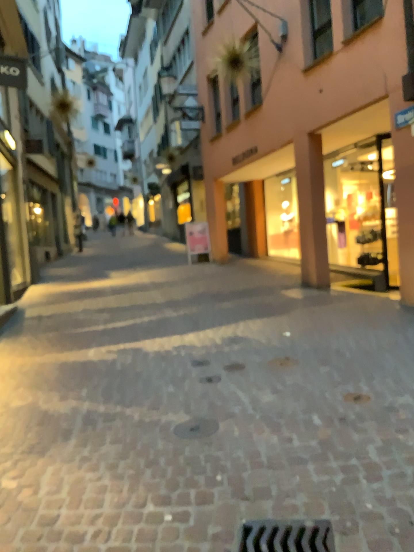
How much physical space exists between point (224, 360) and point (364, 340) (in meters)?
1.35

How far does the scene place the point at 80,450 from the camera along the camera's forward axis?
105 inches

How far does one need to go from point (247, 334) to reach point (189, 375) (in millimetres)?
1234

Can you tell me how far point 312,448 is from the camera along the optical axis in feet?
8.38

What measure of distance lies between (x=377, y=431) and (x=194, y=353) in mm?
2076

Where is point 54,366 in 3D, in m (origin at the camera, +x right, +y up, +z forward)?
(-1.40, -0.89, 4.27)

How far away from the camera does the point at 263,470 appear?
2.38 meters

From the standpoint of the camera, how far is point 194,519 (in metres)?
2.03

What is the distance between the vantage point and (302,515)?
2012 millimetres

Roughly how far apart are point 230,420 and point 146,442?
1.84ft

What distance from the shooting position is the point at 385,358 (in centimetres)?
391

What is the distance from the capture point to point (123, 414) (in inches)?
124

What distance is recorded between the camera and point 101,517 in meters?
2.07

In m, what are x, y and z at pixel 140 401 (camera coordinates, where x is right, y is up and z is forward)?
(-0.47, -0.94, 3.36)

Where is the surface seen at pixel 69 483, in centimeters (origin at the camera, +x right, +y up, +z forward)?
(-69, -107, 234)

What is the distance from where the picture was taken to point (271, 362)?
4.07 metres
